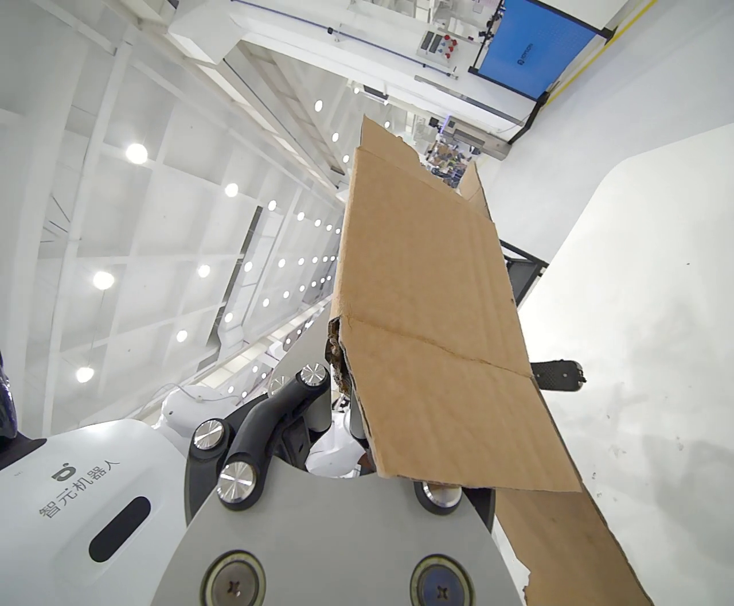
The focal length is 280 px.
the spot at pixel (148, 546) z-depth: 9.7 inches
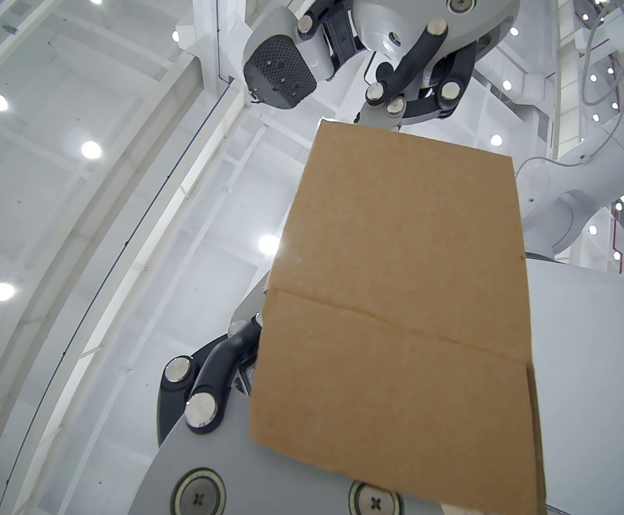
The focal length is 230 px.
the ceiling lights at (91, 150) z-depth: 137.1 inches
